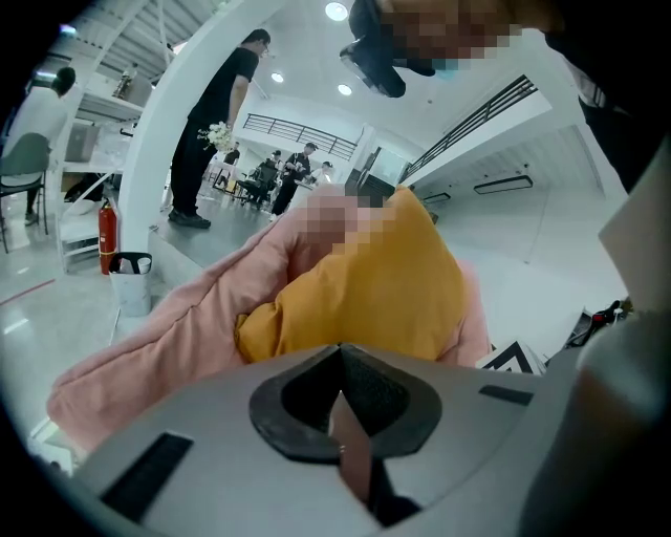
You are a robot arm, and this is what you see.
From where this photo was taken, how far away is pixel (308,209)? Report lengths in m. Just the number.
0.378
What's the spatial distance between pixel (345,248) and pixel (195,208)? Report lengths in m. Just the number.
1.427
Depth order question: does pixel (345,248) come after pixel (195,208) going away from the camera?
nope
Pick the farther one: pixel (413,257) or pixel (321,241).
pixel (321,241)
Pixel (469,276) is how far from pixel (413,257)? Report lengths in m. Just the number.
0.324
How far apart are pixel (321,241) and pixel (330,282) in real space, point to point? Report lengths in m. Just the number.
0.187
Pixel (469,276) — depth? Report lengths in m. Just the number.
0.427
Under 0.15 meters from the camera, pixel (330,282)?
nope
